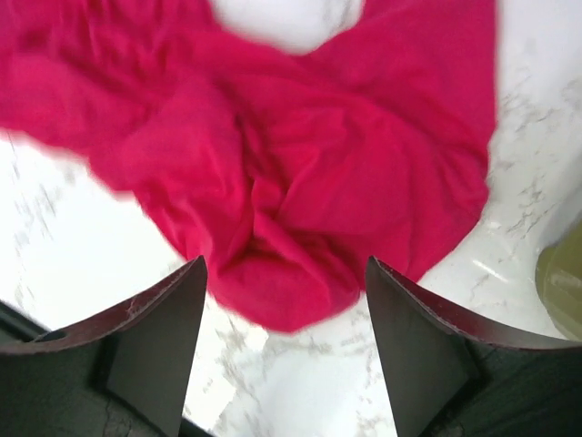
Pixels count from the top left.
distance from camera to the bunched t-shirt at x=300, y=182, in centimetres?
The camera is 30 cm from the bunched t-shirt at x=300, y=182.
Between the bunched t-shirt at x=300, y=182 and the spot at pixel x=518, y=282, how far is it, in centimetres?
They're about 22 cm apart.
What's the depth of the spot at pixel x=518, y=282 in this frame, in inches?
13 in from the camera.
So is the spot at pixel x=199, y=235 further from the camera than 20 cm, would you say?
Yes
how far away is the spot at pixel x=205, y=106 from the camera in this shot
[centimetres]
About 29 cm from the camera.
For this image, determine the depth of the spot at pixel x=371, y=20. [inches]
About 11 in from the camera.
